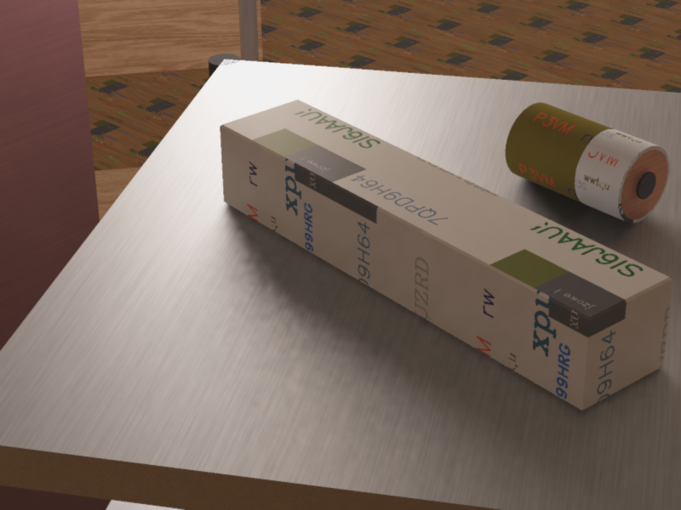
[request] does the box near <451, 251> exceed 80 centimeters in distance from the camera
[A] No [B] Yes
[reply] [A]
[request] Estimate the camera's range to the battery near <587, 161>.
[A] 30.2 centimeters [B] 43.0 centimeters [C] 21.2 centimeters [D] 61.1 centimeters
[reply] [D]
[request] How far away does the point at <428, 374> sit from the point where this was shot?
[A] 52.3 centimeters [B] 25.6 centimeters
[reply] [A]
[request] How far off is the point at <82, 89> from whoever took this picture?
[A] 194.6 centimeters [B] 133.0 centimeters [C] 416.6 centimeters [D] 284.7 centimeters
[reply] [B]
